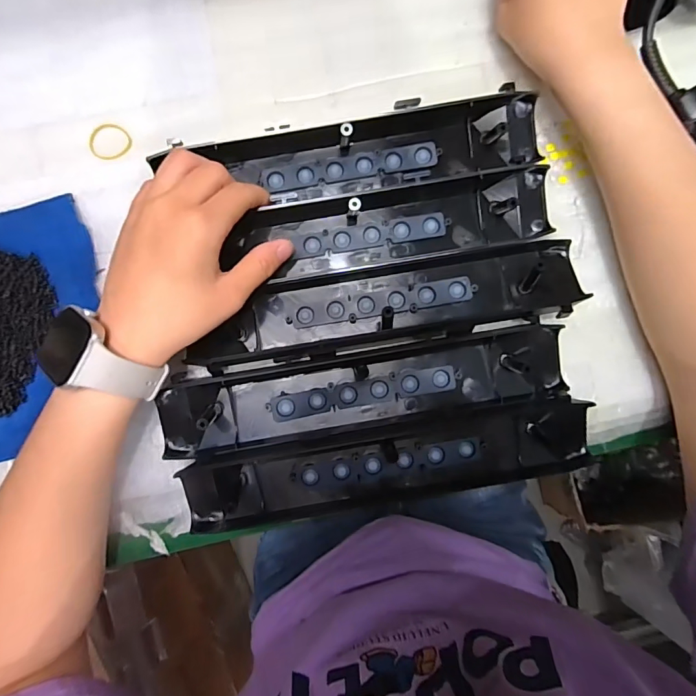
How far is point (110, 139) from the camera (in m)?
0.328
